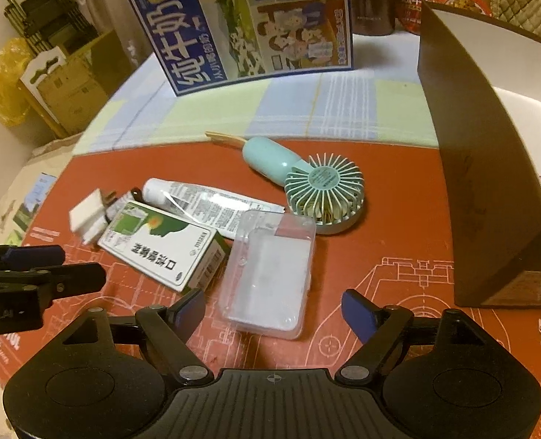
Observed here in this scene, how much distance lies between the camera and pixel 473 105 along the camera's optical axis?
0.468 feet

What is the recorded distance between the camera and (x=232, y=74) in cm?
36.3

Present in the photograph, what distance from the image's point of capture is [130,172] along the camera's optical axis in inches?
12.58

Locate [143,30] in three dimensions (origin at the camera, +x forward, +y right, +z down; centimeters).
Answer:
(28.7, -17.6, -26.5)

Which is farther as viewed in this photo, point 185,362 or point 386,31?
point 386,31

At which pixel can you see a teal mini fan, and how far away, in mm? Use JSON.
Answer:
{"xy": [322, 190], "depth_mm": 201}

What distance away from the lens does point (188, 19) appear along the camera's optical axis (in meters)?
0.281

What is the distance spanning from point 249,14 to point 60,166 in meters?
1.080

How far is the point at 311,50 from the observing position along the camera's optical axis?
322 mm

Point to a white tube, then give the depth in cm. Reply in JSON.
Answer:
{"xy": [208, 199], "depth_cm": 24.8}

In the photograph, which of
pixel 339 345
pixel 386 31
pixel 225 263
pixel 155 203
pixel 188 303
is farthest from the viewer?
pixel 386 31

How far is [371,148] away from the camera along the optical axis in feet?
0.852

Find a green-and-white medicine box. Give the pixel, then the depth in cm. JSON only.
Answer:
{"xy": [160, 247], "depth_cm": 20.5}

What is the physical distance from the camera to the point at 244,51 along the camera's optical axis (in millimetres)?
328

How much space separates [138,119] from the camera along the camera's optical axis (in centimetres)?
39.0

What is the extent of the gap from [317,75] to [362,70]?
0.223ft

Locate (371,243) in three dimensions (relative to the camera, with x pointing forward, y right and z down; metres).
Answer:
(0.206, 0.079, 0.019)

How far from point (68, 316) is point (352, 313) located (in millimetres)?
277

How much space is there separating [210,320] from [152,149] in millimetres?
247

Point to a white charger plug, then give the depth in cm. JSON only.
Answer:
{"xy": [87, 217], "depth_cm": 25.6}

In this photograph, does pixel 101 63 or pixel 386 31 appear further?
pixel 101 63

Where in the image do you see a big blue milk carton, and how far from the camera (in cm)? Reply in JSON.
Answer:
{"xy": [241, 28], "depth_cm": 29.8}

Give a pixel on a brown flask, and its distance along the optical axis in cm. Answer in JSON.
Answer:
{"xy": [372, 3], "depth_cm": 35.8}
